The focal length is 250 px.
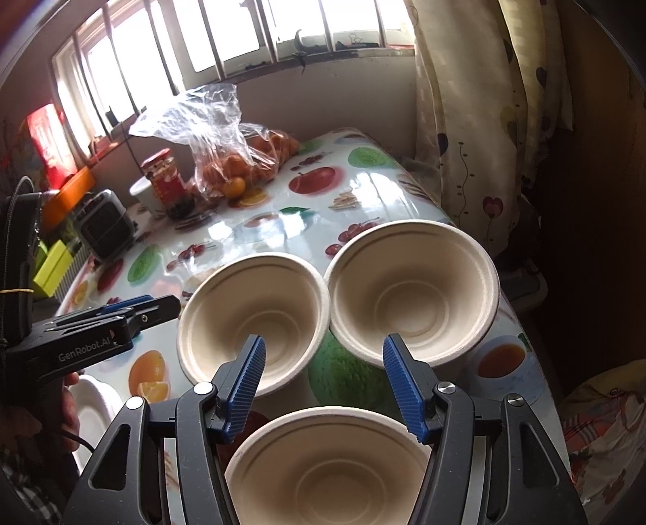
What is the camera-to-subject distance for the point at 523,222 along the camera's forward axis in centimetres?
44.4

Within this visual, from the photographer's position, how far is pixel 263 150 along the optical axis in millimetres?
414

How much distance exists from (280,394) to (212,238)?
0.26 meters

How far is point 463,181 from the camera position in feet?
1.24

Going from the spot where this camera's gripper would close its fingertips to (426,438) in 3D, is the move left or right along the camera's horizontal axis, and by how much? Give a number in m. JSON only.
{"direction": "right", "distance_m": 0.031}

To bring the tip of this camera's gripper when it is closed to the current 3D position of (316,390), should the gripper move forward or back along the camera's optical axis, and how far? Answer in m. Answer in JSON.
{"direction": "forward", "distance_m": 0.053}

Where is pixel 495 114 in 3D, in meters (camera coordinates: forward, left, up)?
(0.269, -0.284, 0.264)

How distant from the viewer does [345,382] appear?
0.18 m

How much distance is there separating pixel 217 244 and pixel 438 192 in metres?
0.48

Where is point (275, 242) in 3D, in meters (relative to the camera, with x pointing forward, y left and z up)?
(0.307, 0.059, 0.040)

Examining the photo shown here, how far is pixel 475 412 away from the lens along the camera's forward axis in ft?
0.20

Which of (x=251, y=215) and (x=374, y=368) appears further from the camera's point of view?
(x=251, y=215)

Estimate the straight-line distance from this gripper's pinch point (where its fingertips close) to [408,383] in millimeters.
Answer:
57

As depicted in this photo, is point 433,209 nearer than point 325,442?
No

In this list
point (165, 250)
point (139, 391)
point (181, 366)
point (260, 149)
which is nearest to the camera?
point (181, 366)

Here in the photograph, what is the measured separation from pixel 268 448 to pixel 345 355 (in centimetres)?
9.8

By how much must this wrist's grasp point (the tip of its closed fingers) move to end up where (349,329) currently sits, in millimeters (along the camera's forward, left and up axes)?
(41, -17, -1)

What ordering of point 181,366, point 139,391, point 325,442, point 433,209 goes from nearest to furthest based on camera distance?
1. point 325,442
2. point 181,366
3. point 139,391
4. point 433,209

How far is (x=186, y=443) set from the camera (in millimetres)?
47

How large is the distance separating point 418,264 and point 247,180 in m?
0.33

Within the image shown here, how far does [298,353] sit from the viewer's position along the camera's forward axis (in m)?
0.20

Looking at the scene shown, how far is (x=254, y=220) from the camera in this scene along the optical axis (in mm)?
352

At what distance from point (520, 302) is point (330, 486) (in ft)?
2.16

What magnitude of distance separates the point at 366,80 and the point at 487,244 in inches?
18.98

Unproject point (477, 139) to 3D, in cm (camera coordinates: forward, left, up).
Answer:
(32.1, -26.7, 23.2)

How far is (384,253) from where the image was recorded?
213 mm
